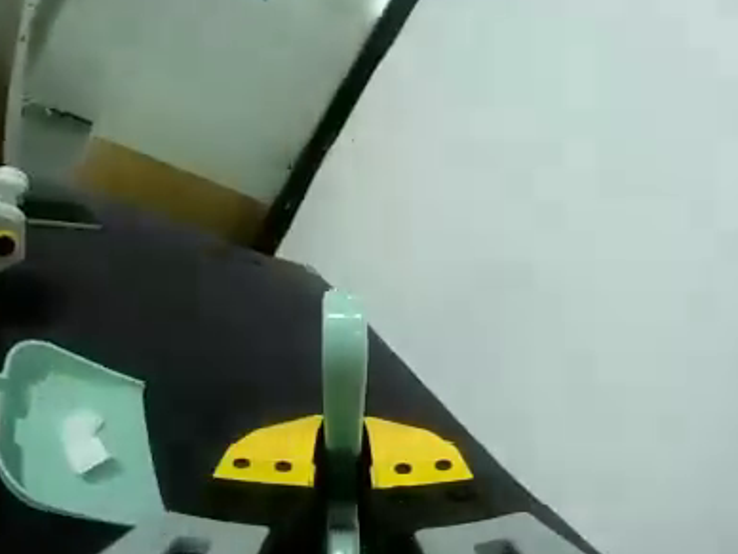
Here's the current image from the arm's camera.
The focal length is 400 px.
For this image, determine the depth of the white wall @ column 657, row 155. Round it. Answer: 45 centimetres.
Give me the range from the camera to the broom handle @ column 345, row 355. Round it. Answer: 8 centimetres.
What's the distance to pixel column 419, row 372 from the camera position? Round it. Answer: 68 centimetres.
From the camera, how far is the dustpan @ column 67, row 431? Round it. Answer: 22 centimetres.
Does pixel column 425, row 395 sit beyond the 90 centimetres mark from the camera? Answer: Nope.
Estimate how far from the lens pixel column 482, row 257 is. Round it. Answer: 64 centimetres.
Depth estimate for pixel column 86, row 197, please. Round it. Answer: 56 centimetres.
